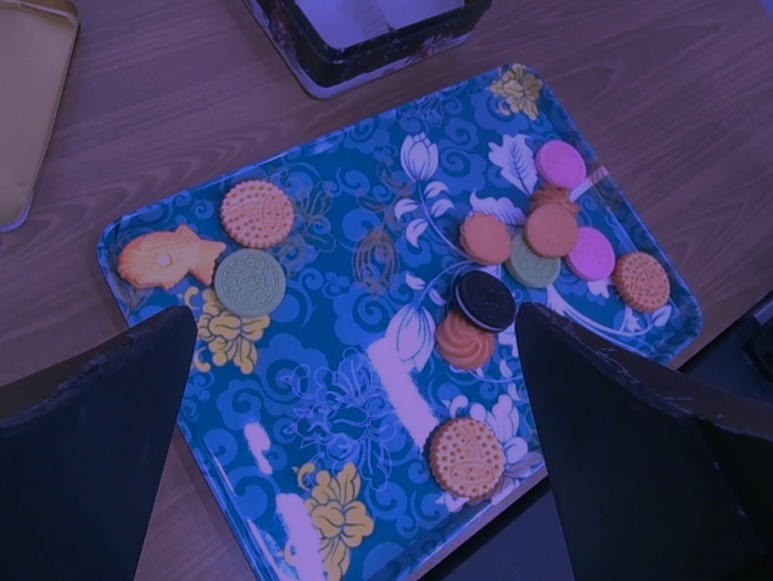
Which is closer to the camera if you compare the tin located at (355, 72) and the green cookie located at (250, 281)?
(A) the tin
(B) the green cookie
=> B
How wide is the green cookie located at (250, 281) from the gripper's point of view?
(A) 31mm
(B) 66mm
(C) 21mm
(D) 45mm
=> D
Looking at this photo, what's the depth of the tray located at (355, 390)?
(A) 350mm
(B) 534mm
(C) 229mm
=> A
